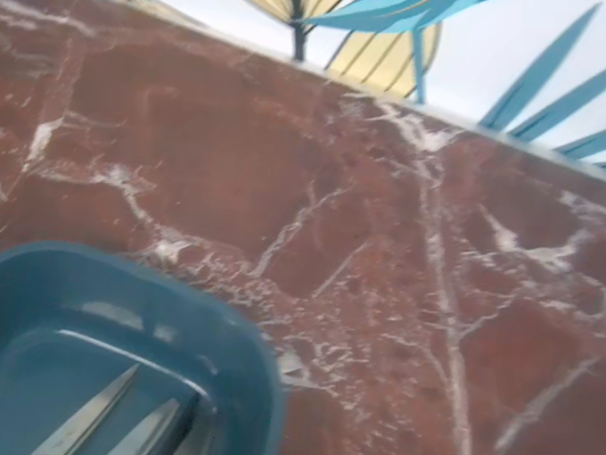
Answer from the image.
Tell me the distance between the point at x=416, y=304 and the point at x=110, y=81.
[A] 0.07 m
[B] 0.27 m
[C] 0.14 m
[B] 0.27 m
How far does the camera sit from the point at x=110, y=81?
[A] 0.46 m
[B] 0.22 m
[C] 0.96 m
[A] 0.46 m
Find the distance between the point at x=337, y=220 and the camera.
[A] 0.45 m
[B] 0.77 m
[A] 0.45 m
Depth of the point at x=124, y=70 from the viewer?
[A] 0.47 m
[B] 0.25 m
[A] 0.47 m
the depth at the point at x=416, y=304?
[A] 0.43 m
[B] 0.20 m
[C] 0.94 m
[A] 0.43 m
If I'm looking through this camera, how far away is the point at x=364, y=174?
[A] 0.49 m
[B] 1.01 m
[A] 0.49 m
